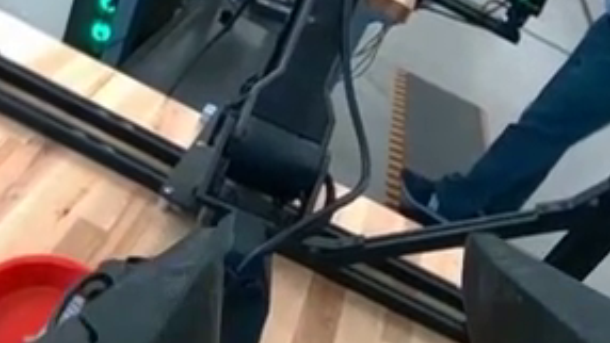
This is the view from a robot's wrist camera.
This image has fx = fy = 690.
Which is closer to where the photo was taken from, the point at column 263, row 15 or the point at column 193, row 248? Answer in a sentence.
In this photo, of the point at column 263, row 15 and the point at column 193, row 248, the one closer to the camera is the point at column 193, row 248.
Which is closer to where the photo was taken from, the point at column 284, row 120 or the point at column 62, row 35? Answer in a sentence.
In this photo, of the point at column 284, row 120 and the point at column 62, row 35, the one closer to the camera is the point at column 284, row 120.
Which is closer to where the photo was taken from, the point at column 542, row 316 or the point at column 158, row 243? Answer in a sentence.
In this photo, of the point at column 542, row 316 and the point at column 158, row 243, the one closer to the camera is the point at column 542, row 316.
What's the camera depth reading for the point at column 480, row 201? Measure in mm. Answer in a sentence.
The depth of the point at column 480, row 201 is 2538 mm.
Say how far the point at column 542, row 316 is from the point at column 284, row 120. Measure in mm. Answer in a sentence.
The 3D distance between the point at column 542, row 316 and the point at column 284, row 120 comes to 412 mm.
